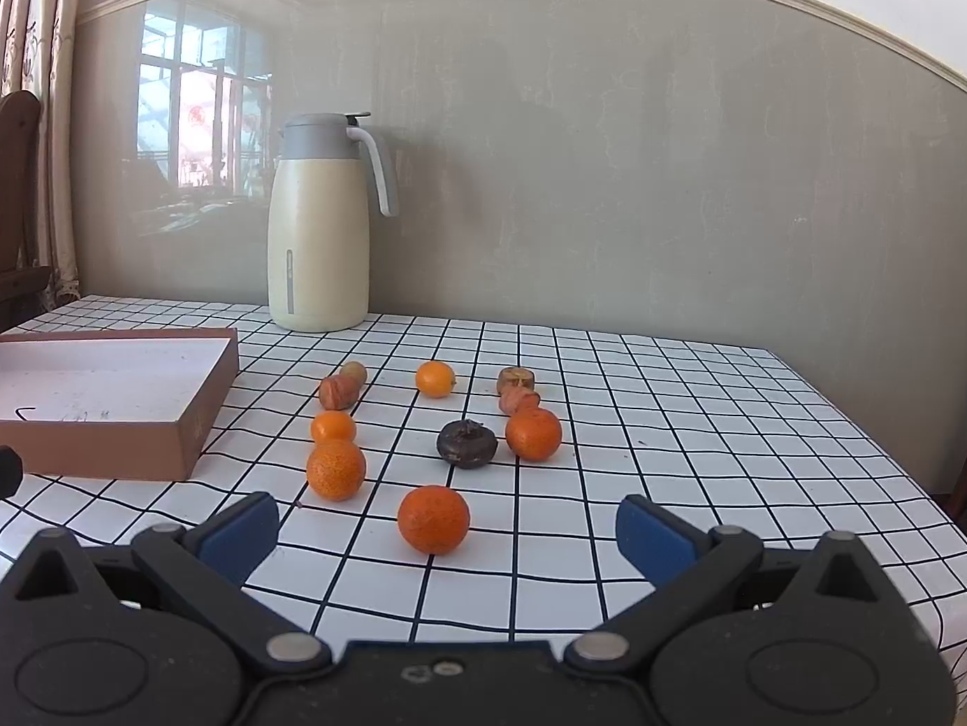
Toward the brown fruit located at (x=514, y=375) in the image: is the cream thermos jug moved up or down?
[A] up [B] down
B
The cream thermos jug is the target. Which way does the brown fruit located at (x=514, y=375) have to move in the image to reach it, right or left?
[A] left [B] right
A
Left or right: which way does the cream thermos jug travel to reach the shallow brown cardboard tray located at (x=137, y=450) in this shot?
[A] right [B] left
B
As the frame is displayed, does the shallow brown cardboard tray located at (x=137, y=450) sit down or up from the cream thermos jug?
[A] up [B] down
B
